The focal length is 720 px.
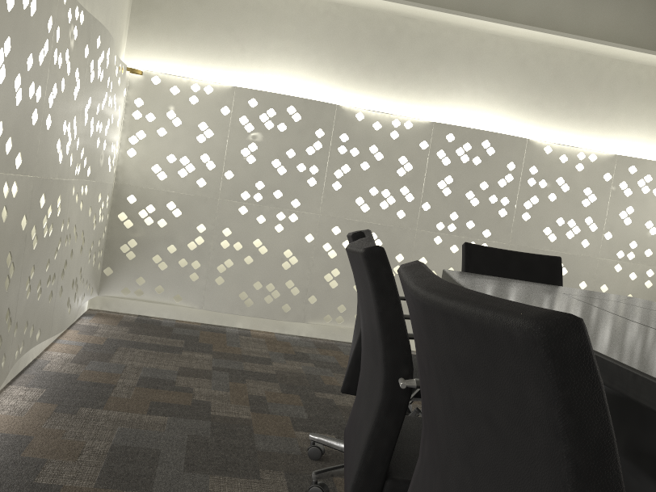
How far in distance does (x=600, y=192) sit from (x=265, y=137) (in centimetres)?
211

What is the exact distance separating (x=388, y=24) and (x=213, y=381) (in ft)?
8.11

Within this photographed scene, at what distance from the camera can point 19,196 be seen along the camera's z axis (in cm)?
217

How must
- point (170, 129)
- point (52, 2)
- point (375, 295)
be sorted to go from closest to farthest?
point (375, 295), point (52, 2), point (170, 129)

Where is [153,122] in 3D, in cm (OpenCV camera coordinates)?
(-99, -70, 404)

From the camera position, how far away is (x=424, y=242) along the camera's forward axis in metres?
4.34

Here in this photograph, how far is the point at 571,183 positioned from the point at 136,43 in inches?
108

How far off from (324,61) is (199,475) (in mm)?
2898

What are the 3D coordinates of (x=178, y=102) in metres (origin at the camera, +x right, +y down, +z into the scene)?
(-0.85, -0.82, 4.06)

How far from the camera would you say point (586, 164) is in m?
4.47

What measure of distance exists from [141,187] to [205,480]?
2380 millimetres

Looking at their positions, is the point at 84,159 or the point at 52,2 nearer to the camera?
the point at 52,2

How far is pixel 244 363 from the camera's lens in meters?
3.45

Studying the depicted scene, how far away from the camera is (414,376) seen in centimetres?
199

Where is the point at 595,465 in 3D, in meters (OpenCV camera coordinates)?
(0.20, 0.16, 0.53)

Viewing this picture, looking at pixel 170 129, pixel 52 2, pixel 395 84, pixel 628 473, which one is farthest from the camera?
pixel 395 84

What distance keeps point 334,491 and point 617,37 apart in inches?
146

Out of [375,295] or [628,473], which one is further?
[628,473]

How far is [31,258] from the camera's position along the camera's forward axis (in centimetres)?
238

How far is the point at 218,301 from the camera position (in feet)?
13.7

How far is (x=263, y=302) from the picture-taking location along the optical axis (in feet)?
13.8

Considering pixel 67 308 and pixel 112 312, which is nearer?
pixel 67 308

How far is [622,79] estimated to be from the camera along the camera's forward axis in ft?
15.1
